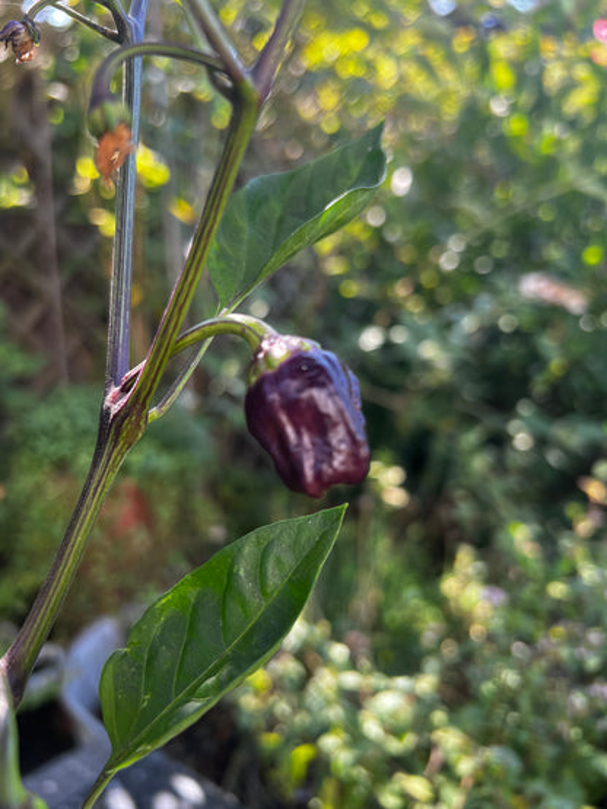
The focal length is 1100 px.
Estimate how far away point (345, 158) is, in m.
0.28
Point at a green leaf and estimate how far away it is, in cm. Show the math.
Location: (210, 634)
Endpoints: (105, 771), (342, 506)
Apparent size = √((342 - 105)² + (771 - 506)²) = 356 px
Physical size ≈ 8.2 cm
Distance from the camera = focal length · physical size / apparent size = 1100 · 8.2 / 356 = 25.3 cm
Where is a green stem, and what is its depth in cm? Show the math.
Location: (200, 244)
Endpoints: (142, 410), (253, 89)
Apparent size = √((253 - 142)² + (410 - 89)²) = 340 px
Physical size ≈ 6.9 cm
Distance from the camera = focal length · physical size / apparent size = 1100 · 6.9 / 340 = 22.3 cm
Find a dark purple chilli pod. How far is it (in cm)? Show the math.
Location: (307, 414)
Endpoints: (273, 335), (336, 483)
Apparent size = √((336 - 273)² + (483 - 335)²) = 161 px
Physical size ≈ 3.8 cm
Distance from the camera = focal length · physical size / apparent size = 1100 · 3.8 / 161 = 26.0 cm
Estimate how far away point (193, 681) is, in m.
0.25
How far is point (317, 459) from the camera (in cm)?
26.3
